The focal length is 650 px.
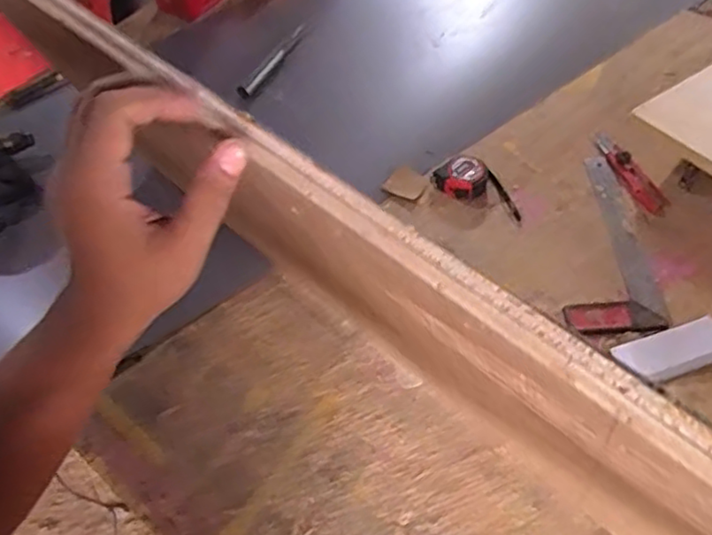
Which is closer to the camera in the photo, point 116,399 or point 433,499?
point 433,499

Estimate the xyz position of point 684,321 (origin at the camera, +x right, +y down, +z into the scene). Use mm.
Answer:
(413, 67, 822)

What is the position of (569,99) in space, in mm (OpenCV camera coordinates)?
(356, -280, 1092)

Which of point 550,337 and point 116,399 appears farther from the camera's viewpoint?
point 116,399

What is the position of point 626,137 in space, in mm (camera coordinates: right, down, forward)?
(419, -201, 1012)

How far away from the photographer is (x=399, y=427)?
2.519 ft

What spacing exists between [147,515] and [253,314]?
0.277 meters

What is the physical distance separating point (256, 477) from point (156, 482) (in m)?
0.117

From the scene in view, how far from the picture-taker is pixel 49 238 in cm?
96.6

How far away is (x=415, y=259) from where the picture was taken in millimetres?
328

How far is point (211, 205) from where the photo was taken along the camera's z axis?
36.8 cm

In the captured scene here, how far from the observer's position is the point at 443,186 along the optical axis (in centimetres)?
97.8

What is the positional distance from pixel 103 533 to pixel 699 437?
63.71 inches

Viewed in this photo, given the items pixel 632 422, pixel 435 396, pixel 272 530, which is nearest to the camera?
pixel 632 422

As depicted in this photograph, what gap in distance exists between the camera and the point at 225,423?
0.788 metres

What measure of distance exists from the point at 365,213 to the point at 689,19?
3.641ft

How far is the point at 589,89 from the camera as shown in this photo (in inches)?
43.08

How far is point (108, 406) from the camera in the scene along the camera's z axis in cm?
80.4

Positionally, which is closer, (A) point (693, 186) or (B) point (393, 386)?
(B) point (393, 386)

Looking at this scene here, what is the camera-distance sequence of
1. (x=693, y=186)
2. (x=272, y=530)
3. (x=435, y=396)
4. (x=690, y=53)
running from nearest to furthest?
(x=272, y=530), (x=435, y=396), (x=693, y=186), (x=690, y=53)

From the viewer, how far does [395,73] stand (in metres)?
1.280

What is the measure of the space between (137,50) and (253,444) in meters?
0.484

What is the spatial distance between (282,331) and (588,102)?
0.637m
